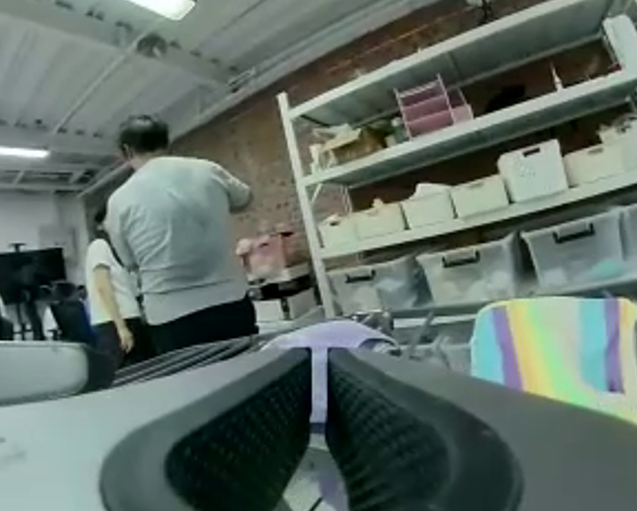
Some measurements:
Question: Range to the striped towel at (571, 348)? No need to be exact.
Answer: roughly 0.37m

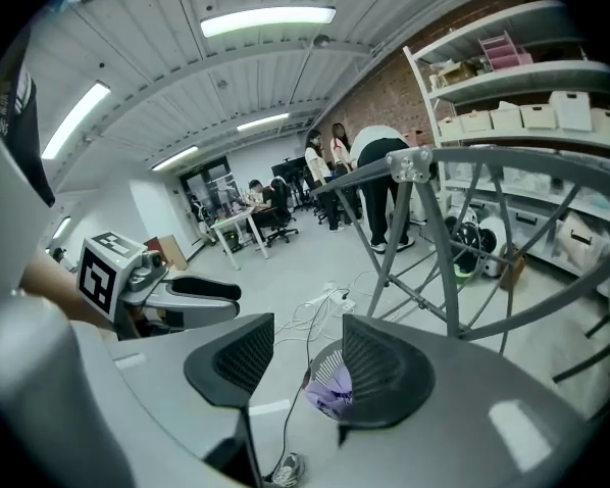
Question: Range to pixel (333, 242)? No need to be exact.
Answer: roughly 2.10m

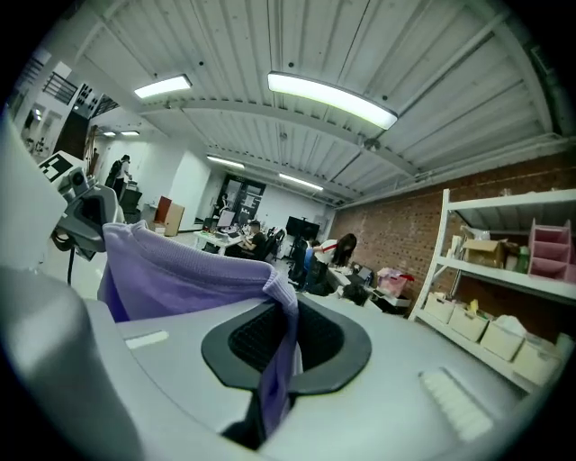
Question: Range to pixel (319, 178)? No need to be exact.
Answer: roughly 3.62m

